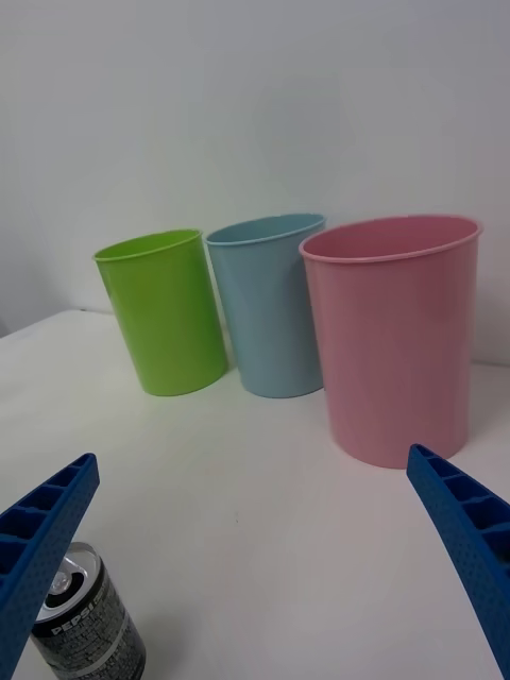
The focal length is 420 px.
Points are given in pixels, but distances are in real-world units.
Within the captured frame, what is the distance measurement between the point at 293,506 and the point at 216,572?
0.095 metres

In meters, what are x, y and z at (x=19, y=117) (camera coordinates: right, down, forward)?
(-0.532, -0.521, 0.951)

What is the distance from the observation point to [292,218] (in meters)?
0.609

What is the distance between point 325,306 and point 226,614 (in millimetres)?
265

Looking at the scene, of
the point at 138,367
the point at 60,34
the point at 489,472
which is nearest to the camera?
the point at 489,472

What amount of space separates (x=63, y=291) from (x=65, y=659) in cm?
108.9

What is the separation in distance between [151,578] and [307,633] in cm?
14.2

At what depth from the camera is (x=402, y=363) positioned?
1.199 ft

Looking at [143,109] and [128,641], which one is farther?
[143,109]

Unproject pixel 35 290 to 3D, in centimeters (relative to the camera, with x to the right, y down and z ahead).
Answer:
(-66.9, -16.4, 129.2)

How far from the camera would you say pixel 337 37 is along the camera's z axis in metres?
0.506

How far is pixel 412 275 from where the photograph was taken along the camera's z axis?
1.075 ft

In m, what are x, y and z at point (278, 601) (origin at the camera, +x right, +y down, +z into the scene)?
(0.022, 0.200, 0.319)

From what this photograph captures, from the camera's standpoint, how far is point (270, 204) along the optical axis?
66.8cm

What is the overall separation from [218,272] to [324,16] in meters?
0.338

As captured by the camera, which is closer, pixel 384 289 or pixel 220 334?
pixel 384 289

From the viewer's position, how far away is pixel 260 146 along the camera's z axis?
63.3 cm

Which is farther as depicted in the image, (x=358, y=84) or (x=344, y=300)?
(x=358, y=84)

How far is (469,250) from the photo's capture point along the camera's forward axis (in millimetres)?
335

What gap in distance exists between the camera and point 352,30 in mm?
492

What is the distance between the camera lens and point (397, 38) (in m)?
0.469

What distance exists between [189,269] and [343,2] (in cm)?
36.9

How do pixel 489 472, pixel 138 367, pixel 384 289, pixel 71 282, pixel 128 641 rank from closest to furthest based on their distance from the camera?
1. pixel 128 641
2. pixel 384 289
3. pixel 489 472
4. pixel 138 367
5. pixel 71 282
